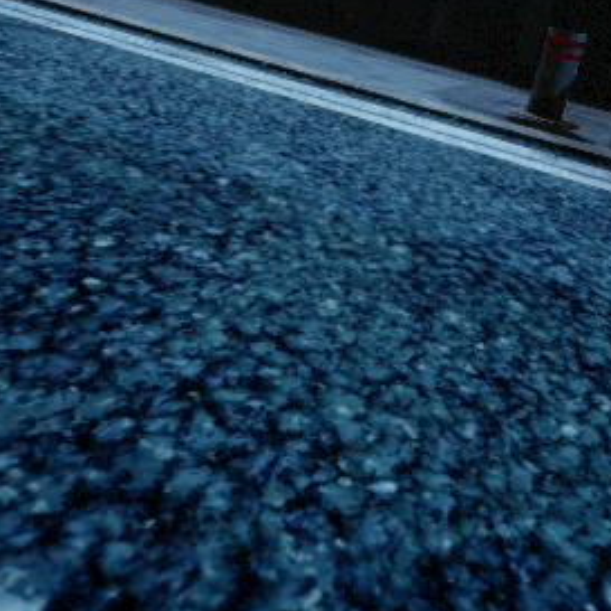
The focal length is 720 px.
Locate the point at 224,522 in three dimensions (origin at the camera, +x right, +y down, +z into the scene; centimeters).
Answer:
(-8, 23, 84)

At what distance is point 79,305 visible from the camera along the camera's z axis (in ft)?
3.98

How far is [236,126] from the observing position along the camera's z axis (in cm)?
261

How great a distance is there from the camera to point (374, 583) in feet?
2.60

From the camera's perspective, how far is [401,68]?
19.3ft

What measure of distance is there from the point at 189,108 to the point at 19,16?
1.91 m

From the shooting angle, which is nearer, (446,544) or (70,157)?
(446,544)

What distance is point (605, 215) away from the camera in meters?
2.49

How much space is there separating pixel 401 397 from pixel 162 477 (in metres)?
0.41

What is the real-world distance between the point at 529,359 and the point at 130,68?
8.41ft

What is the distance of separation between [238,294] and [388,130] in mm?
2003

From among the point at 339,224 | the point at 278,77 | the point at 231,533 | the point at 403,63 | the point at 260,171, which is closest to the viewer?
the point at 231,533

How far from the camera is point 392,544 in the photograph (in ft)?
2.78

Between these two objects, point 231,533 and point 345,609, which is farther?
point 231,533

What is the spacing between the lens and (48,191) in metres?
1.65

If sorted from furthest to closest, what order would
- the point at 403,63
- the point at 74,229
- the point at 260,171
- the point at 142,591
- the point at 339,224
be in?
1. the point at 403,63
2. the point at 260,171
3. the point at 339,224
4. the point at 74,229
5. the point at 142,591

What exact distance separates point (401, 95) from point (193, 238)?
9.67ft

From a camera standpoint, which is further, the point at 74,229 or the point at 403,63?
the point at 403,63

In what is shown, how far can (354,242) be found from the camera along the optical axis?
5.66ft

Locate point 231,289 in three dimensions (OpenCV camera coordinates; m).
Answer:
(-0.13, -0.04, 1.37)

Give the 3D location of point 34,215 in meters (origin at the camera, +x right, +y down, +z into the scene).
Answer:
(-0.54, -0.19, 1.51)

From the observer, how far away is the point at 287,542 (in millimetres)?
824

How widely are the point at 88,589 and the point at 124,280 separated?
2.22 ft
